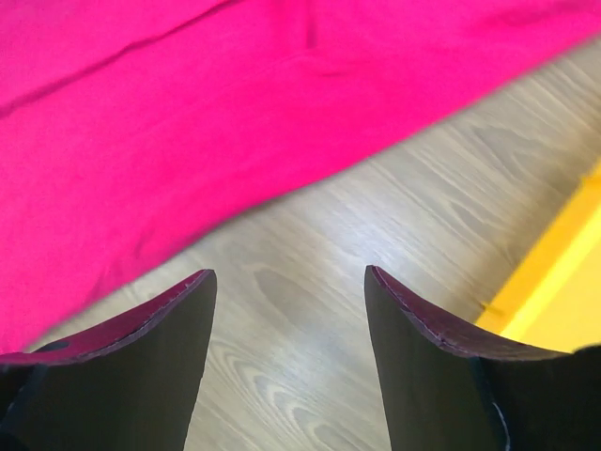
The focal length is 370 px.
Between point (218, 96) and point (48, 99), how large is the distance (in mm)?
137

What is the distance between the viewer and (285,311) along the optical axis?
30.0 centimetres

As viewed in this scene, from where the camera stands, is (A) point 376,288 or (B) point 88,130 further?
(B) point 88,130

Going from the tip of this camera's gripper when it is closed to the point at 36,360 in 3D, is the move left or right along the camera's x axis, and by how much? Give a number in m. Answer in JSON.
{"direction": "left", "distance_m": 0.038}

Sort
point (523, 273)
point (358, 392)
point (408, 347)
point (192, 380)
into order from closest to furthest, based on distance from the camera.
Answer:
1. point (408, 347)
2. point (192, 380)
3. point (523, 273)
4. point (358, 392)

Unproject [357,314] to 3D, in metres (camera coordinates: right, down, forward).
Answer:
(0.044, 0.070, 0.301)

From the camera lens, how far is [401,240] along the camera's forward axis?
29.9 centimetres

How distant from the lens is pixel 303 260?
0.299 meters

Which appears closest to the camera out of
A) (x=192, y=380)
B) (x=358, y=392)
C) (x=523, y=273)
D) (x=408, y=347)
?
(x=408, y=347)

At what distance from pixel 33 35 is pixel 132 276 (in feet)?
0.674

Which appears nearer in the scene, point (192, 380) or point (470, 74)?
point (192, 380)

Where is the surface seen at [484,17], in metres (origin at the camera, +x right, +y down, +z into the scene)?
(0.143, -0.165, 0.288)

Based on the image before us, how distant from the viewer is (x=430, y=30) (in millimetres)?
288

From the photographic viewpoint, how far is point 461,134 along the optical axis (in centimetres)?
29.7

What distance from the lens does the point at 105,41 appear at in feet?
0.948

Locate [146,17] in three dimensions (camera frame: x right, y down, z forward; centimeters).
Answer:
(-12.2, -16.5, 28.8)

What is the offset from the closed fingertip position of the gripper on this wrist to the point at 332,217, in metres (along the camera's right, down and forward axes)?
(0.030, -0.028, 0.150)

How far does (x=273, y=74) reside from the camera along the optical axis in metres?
0.289

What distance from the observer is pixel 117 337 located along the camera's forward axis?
0.080 m

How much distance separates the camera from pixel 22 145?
0.293 metres

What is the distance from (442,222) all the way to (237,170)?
169 mm

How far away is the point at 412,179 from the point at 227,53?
177 millimetres

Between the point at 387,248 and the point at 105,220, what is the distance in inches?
8.91

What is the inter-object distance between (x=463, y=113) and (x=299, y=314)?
20.9cm

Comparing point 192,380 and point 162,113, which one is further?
point 162,113

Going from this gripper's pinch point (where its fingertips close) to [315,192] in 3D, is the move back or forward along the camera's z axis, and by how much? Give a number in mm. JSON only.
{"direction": "forward", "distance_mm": 149}

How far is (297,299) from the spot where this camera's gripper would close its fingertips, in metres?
0.156
